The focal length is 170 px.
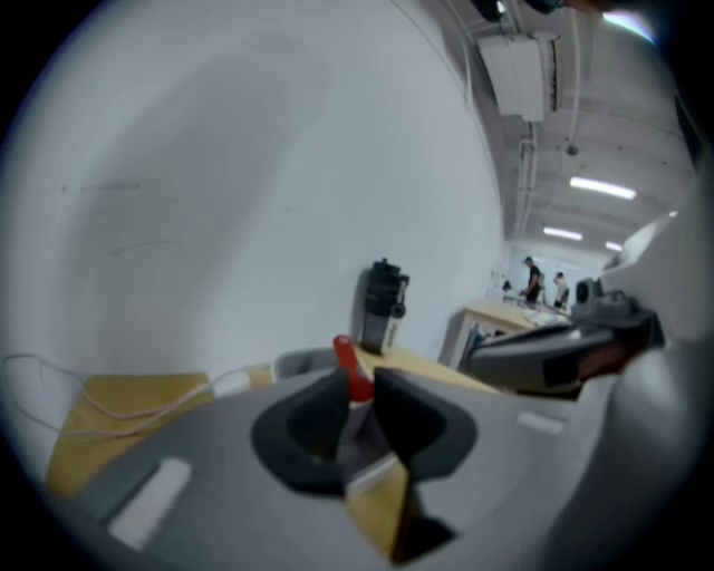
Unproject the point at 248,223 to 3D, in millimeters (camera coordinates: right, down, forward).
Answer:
(-145, -86, 191)

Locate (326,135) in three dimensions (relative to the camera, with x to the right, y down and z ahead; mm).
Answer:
(-54, -258, 223)

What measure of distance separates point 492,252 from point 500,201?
1092 mm

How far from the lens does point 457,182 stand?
64.5 centimetres

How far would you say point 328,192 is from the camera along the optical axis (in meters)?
0.258

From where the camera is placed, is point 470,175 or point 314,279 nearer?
point 314,279

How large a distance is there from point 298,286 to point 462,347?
101.9 centimetres

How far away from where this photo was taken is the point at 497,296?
2384 mm

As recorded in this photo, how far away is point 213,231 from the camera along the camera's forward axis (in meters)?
0.164

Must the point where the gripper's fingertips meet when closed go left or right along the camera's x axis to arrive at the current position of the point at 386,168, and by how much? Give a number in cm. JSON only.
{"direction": "right", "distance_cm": 5.6}

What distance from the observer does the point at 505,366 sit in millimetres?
83

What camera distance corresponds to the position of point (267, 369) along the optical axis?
0.219m

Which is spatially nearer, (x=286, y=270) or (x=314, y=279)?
(x=286, y=270)

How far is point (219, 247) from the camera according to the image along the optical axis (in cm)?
17.3

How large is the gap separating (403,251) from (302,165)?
317mm

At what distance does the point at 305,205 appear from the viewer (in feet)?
0.779

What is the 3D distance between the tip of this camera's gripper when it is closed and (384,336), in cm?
22.0

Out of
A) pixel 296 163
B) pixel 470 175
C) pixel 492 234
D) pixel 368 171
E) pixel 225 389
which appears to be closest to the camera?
pixel 225 389

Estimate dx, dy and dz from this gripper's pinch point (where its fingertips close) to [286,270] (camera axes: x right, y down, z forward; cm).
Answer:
(-11.8, -8.1, 13.3)

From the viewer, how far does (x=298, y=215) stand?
0.235m

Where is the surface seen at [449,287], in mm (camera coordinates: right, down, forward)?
(464, -6, 799)

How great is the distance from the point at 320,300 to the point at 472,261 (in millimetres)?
1240

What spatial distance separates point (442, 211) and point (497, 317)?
651mm

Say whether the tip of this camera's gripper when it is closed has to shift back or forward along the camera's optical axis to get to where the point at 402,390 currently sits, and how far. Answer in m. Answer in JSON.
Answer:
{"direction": "back", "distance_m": 0.033}

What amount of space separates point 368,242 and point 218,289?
0.280m

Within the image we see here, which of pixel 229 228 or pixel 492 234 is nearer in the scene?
pixel 229 228

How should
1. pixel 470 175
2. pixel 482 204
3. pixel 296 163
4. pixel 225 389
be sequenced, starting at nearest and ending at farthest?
1. pixel 225 389
2. pixel 296 163
3. pixel 470 175
4. pixel 482 204
